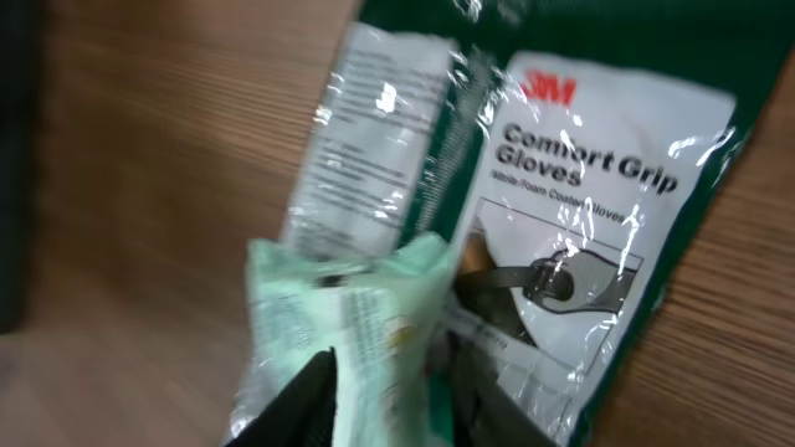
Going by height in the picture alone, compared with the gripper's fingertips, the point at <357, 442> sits lower.
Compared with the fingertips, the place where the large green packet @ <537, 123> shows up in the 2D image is higher.
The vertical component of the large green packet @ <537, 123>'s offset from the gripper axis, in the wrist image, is 5 cm up.
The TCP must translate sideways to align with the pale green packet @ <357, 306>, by 1 cm to the left.
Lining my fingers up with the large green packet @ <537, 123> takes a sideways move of 4 cm to the right.
